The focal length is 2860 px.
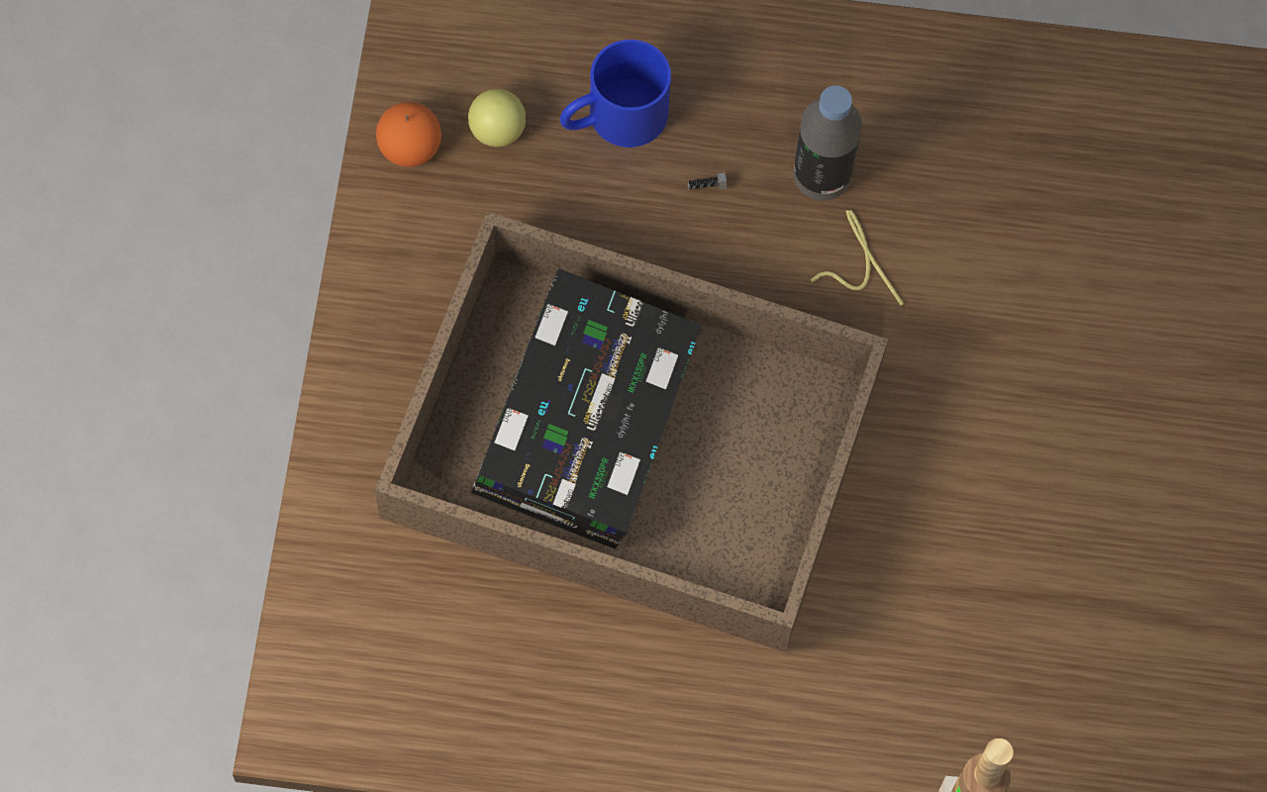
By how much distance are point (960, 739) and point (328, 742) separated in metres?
0.577

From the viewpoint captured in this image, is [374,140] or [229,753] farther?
[229,753]

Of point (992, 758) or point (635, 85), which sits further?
point (635, 85)

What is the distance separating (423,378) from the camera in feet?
8.712

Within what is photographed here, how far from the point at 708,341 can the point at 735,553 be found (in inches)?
8.58

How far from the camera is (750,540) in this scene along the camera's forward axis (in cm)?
267.8

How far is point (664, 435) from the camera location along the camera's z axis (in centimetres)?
271.7

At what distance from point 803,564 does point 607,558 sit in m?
0.178

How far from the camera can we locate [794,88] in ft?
9.400

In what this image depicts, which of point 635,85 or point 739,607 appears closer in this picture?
point 739,607

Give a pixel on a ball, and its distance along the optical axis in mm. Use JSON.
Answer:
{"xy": [497, 118], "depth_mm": 2785}

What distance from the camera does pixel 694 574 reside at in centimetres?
266.4

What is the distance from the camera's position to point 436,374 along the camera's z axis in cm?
266.6

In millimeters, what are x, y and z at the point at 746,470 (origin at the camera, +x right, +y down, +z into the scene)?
(107, 71, 2705)

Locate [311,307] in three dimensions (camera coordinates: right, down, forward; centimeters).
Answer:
(-41.2, -11.3, 365.2)

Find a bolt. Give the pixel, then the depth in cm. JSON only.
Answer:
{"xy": [709, 182], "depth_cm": 281.1}

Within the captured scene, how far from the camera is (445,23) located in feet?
9.465

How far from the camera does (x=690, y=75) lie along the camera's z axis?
9.410ft

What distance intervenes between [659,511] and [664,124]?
407mm
